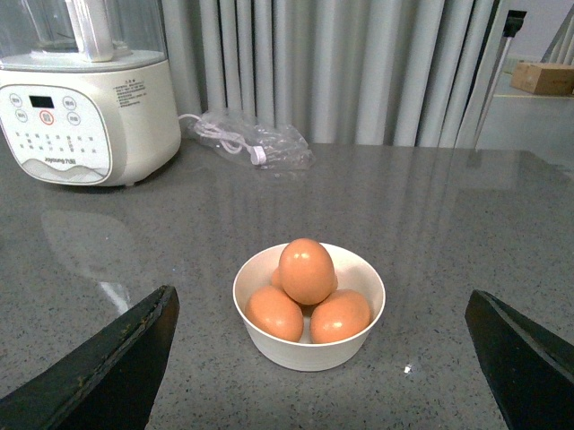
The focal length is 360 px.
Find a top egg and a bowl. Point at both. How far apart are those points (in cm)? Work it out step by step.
Top egg: at (306, 263), depth ≈ 26.1 cm
Bowl: at (301, 356), depth ≈ 24.9 cm
Difference in the image plane ≈ 6.4 cm
Depth difference = 26.1 - 24.9 = 1.2 cm
Straight-line distance = sqrt(difference in the image plane^2 + depth difference^2) = sqrt(6.4^2 + 1.2^2) = 6.5 cm
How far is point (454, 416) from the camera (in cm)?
24.1
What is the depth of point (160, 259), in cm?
38.9
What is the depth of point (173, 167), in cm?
61.1
